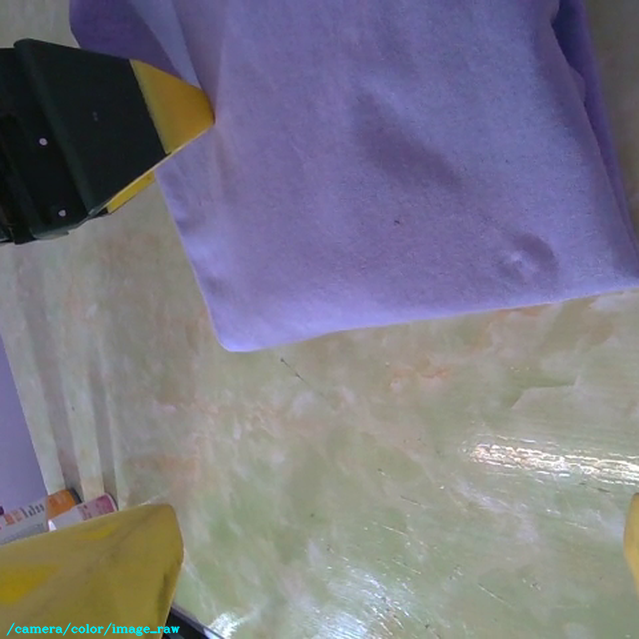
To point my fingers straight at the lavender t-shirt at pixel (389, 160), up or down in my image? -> Up in the wrist-cam view.
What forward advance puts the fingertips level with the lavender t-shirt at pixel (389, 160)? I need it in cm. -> It's 10.9cm.
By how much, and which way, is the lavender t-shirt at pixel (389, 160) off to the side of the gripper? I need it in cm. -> Roughly 0.3cm left.
